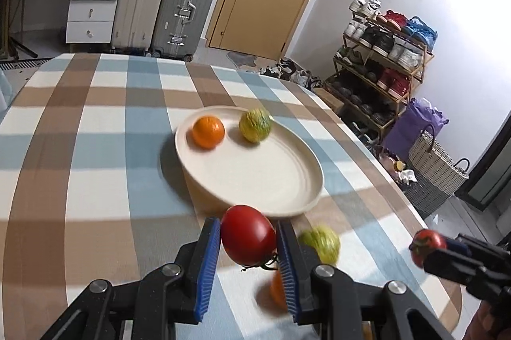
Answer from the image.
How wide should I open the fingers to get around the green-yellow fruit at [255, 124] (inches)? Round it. 2
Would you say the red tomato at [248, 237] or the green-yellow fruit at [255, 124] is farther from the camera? green-yellow fruit
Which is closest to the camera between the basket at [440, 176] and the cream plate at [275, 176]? cream plate
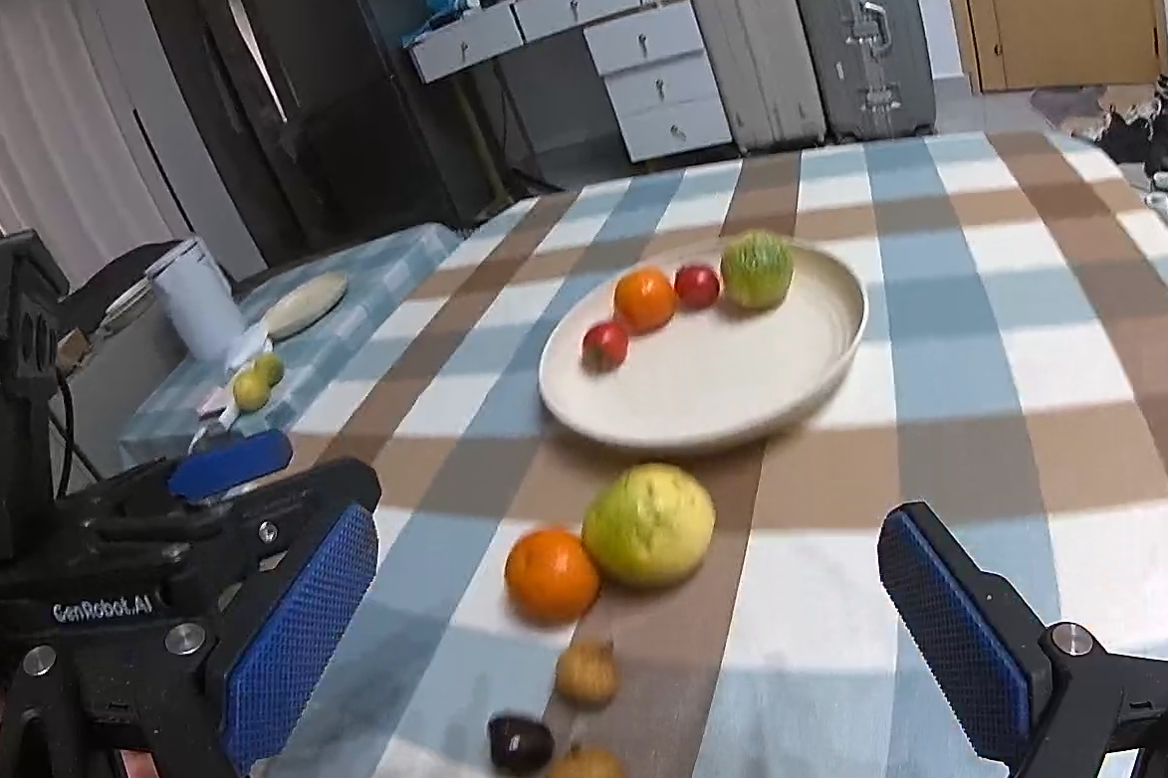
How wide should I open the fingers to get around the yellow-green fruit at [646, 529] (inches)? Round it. 2
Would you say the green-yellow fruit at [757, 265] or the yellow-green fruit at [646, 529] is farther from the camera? green-yellow fruit
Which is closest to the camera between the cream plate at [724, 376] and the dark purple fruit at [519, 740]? dark purple fruit
